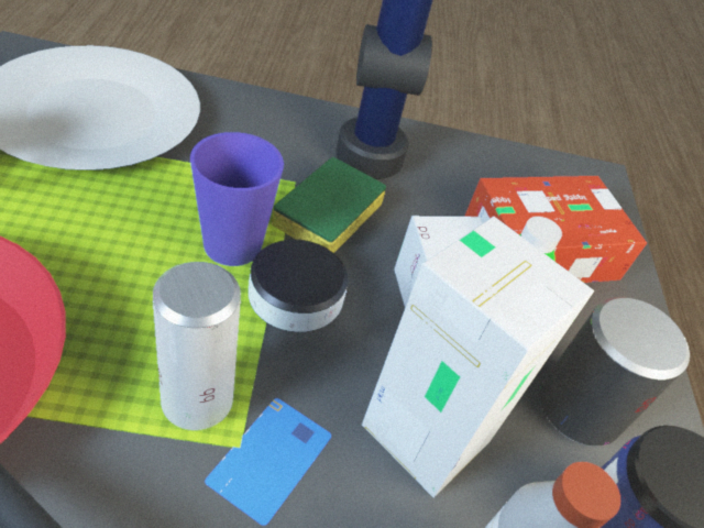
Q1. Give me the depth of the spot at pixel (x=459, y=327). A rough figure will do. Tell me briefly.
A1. Its depth is about 0.37 m.

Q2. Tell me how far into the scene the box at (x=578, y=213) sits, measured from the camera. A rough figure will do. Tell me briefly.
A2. Close to 0.64 m.

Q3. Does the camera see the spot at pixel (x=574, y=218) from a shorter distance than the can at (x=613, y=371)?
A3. nope

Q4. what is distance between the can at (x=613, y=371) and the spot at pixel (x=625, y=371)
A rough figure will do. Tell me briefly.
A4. ~0.01 m

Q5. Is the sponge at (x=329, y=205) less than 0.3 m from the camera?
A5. nope

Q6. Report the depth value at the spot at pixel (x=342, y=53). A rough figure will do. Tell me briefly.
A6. The camera is 2.29 m from the spot at pixel (x=342, y=53).

